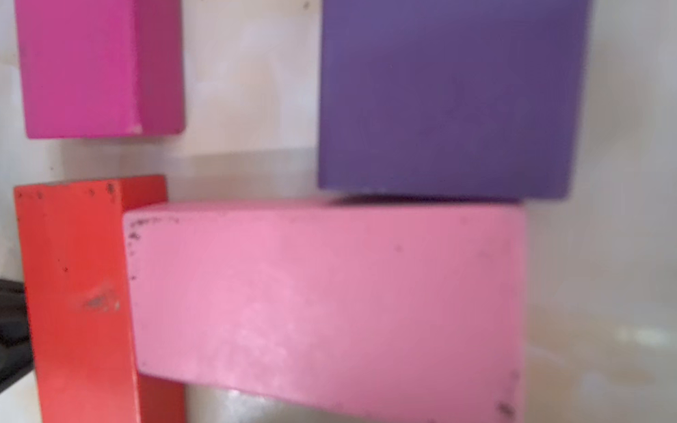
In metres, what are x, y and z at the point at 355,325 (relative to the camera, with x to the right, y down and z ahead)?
(0.002, 0.016, 0.069)

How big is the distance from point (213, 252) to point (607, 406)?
0.06 meters

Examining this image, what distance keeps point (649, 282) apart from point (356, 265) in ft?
0.13

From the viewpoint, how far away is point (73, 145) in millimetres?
97

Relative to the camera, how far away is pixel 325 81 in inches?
2.53

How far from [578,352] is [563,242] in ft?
0.05

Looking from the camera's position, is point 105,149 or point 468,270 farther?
point 105,149

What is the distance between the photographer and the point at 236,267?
73mm

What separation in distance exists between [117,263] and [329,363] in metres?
0.04

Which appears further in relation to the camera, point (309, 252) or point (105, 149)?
point (105, 149)

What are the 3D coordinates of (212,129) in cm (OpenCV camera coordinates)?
(-2.5, -1.5, 8.7)

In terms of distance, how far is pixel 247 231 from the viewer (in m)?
0.07

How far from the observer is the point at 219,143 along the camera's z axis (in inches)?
3.43

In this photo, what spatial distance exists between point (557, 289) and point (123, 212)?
0.07 metres

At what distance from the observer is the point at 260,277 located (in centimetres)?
7.2

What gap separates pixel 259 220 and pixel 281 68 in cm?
2.8

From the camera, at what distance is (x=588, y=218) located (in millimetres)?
74

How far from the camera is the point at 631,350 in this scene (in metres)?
0.07

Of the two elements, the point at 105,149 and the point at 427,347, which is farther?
the point at 105,149

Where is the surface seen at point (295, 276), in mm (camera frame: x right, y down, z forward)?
(-7, 9, 70)

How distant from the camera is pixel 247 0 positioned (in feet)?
0.27
